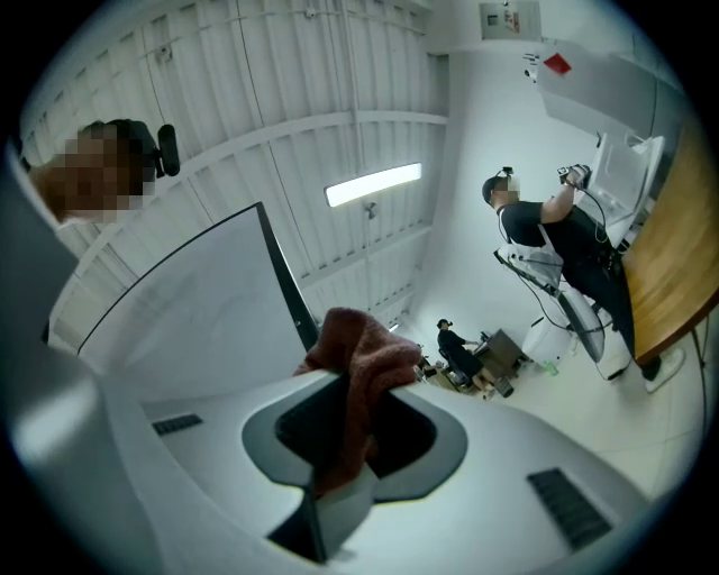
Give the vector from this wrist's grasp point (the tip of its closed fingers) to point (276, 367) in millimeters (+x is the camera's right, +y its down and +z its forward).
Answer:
(-67, 22, 34)

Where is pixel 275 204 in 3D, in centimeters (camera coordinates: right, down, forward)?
(-78.8, -79.6, 146.4)

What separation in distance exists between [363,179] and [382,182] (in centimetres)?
22.6

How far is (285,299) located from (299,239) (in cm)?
185.2

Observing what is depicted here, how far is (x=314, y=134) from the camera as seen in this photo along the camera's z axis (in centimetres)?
120.6

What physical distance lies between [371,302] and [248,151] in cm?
325.6

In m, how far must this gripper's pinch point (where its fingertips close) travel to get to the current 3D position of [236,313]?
0.165

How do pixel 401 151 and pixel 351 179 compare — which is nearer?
pixel 351 179

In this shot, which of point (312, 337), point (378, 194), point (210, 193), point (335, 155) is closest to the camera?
point (312, 337)

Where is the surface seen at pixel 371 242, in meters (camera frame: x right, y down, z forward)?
(0.215, -0.675, 2.501)

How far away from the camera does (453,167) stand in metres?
1.821

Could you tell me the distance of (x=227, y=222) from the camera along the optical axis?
0.375m

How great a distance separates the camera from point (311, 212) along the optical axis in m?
1.728

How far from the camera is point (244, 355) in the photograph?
15.1 cm

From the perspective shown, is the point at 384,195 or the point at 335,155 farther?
the point at 384,195

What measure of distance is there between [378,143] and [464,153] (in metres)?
1.105

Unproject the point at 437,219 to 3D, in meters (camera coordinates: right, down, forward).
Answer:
(1.326, -1.109, 2.535)

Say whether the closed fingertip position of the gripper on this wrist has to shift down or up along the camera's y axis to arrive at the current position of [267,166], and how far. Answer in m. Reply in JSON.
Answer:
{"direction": "up", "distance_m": 1.105}

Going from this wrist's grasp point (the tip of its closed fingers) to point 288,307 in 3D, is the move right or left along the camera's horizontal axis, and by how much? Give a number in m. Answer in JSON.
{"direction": "left", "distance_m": 0.068}

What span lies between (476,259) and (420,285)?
5.326ft

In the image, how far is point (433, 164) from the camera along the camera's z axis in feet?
6.739

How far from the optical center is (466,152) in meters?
1.534

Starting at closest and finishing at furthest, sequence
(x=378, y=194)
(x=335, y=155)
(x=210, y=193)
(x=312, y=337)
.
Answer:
(x=312, y=337), (x=210, y=193), (x=335, y=155), (x=378, y=194)

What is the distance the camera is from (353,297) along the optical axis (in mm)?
3168

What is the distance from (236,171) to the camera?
42.43 inches

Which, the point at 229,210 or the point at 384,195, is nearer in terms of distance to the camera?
the point at 229,210

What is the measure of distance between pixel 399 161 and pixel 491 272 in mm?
1981
